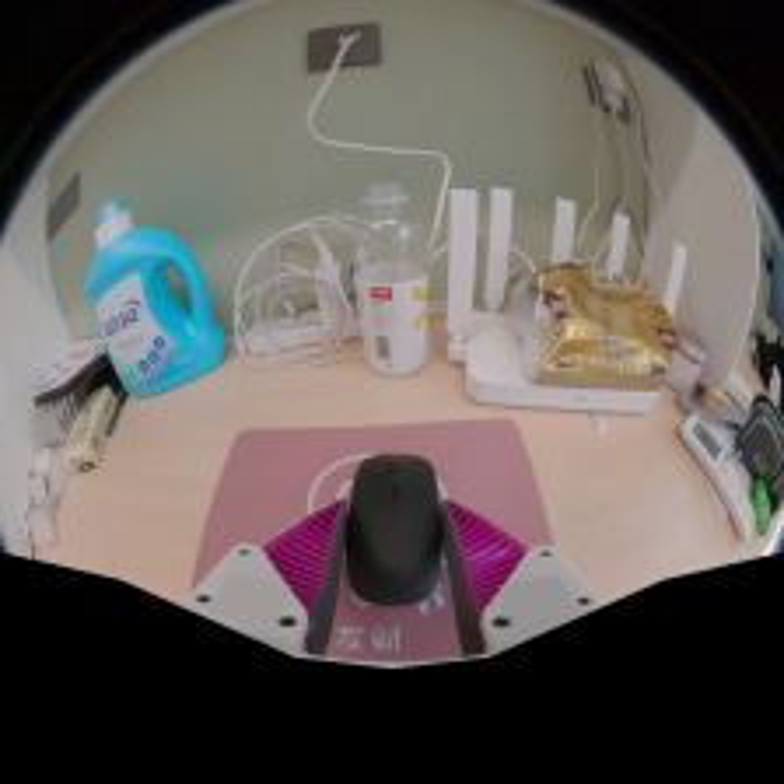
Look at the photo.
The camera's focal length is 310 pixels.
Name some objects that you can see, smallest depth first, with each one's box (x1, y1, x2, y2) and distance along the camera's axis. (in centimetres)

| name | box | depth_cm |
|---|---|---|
| gold foil snack bag | [536, 262, 679, 392] | 22.0 |
| pink mouse pad | [192, 420, 553, 662] | 22.8 |
| clear plastic bottle | [354, 182, 427, 374] | 23.3 |
| white wifi router | [448, 189, 686, 413] | 27.2 |
| white power strip | [248, 308, 360, 354] | 35.2 |
| white cable | [234, 273, 354, 371] | 35.5 |

